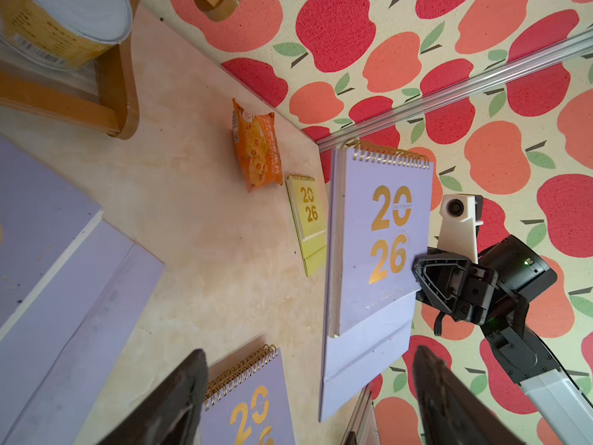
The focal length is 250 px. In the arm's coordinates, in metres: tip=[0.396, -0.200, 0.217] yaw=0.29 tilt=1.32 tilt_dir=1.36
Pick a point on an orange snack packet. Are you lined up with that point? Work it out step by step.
Orange snack packet: pixel (257, 148)
Spot straight below the gripper: (55, 368)
Error right in the picture ~ 0.121 m
Error up in the picture ~ 0.291 m
Picture right, in the arm's axes = (cos(yaw), sin(yaw)) = (cos(0.29), sin(0.29)) = (0.958, 0.286)
Picture up, in the arm's axes = (-sin(yaw), cos(yaw)) = (-0.286, 0.958)
Move = error right * picture right + error up * picture up = 0.121 * (0.958, 0.286) + 0.291 * (-0.286, 0.958) = (0.033, 0.313) m
New position = tip + move = (0.396, -0.200) + (0.033, 0.313) = (0.429, 0.113) m
Distance to move = sqrt(0.033**2 + 0.313**2) = 0.315 m
Lined up (within 0.02 m)? 0.315 >= 0.02, so no
